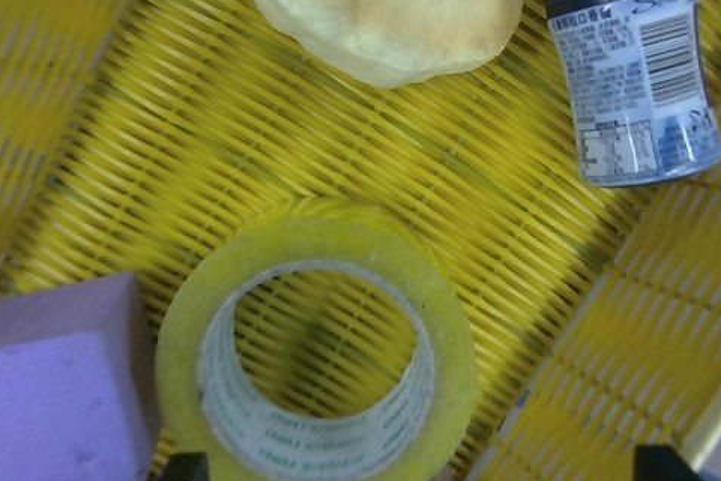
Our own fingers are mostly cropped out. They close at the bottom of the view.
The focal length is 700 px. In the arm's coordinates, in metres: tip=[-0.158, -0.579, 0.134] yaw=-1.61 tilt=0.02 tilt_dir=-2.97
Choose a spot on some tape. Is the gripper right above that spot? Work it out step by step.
Tape: pixel (296, 468)
Going straight down, the gripper lands at: (395, 316)
Gap right in the image: about -0.037 m
Gap up in the image: about -0.043 m
Image right, in the arm's axes = (cos(yaw), sin(yaw)) = (cos(-1.61), sin(-1.61)) = (-0.039, -0.999)
Image up, in the arm's axes = (-sin(yaw), cos(yaw)) = (0.999, -0.039)
Move = gap right * image right + gap up * image up = -0.037 * (-0.039, -0.999) + (-0.043) * (0.999, -0.039) = (-0.042, 0.039) m
New position = tip + move = (-0.158, -0.579) + (-0.042, 0.039) = (-0.200, -0.540) m
Distance to move = sqrt((-0.042)^2 + 0.039^2) = 0.057 m
Lined up (within 0.02 m)? 0.057 >= 0.02, so no
